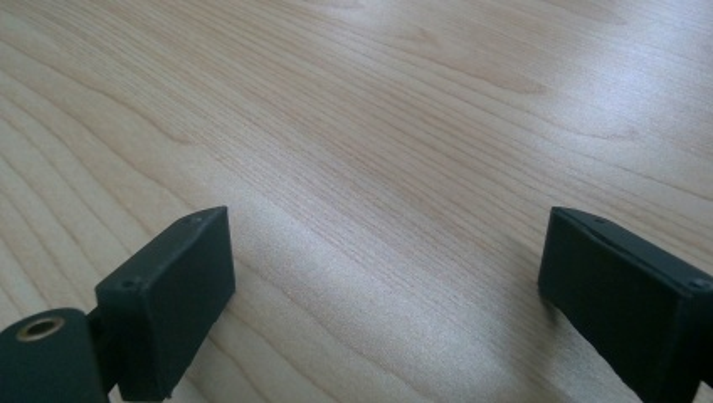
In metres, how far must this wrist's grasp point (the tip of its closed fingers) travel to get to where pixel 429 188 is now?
0.02

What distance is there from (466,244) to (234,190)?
2.84 inches

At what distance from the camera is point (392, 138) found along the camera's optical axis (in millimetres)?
124

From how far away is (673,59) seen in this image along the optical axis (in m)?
0.14

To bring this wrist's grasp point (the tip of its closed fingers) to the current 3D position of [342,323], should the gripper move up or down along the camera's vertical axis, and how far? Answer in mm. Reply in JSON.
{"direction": "down", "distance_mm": 25}

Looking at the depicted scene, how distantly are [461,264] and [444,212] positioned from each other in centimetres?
1.7

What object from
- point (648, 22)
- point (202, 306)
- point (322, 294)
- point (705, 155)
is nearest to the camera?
point (202, 306)

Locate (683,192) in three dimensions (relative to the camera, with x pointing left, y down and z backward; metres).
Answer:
(-0.103, -0.003, -0.114)

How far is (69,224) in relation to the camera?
0.357 feet

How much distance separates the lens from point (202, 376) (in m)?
0.09

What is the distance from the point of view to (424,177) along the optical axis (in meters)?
0.12

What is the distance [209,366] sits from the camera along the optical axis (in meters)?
0.09

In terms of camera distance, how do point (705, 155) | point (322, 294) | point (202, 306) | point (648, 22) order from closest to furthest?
point (202, 306) → point (322, 294) → point (705, 155) → point (648, 22)

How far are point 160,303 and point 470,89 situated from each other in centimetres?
12.0

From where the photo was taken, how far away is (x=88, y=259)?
103 mm

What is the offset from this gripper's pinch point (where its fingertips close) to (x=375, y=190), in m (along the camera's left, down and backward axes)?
(0.003, -0.010, -0.002)

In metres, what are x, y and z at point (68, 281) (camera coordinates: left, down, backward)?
(0.080, 0.022, -0.100)

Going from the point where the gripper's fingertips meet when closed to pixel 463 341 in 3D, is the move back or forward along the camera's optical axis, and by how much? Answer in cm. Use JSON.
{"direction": "back", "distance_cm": 1.9}

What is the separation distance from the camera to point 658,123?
0.417 feet

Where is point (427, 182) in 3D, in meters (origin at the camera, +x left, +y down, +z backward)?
(-0.023, -0.006, -0.116)

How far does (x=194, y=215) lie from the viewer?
0.08 metres

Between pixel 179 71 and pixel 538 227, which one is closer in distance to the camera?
pixel 538 227

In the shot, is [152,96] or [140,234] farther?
[152,96]

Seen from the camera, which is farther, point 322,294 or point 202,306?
point 322,294

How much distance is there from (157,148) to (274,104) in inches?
1.66

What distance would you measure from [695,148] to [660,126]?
1.2cm

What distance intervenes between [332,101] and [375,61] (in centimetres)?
2.7
